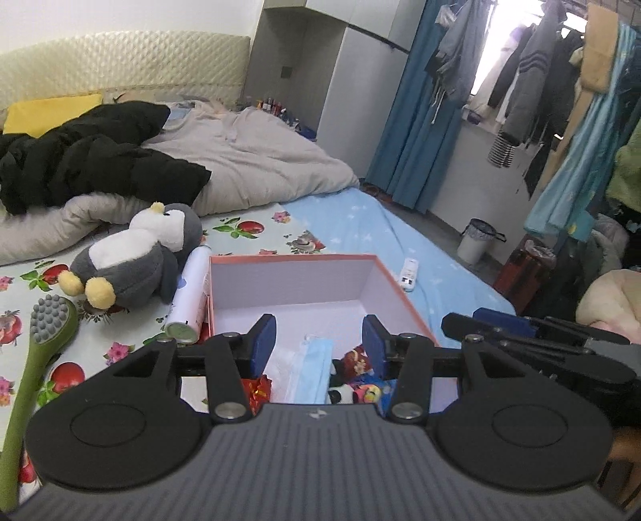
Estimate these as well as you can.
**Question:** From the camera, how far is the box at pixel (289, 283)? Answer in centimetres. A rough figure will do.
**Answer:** 54 centimetres

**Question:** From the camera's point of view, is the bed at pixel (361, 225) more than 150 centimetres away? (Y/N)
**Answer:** N

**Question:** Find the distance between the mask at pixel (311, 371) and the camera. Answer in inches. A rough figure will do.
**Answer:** 15 inches

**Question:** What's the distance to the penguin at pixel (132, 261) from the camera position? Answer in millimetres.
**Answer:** 415 millimetres

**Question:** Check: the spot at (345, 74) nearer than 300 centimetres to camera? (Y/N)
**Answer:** Y

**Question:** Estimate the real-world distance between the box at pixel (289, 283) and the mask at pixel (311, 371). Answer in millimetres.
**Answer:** 194 millimetres

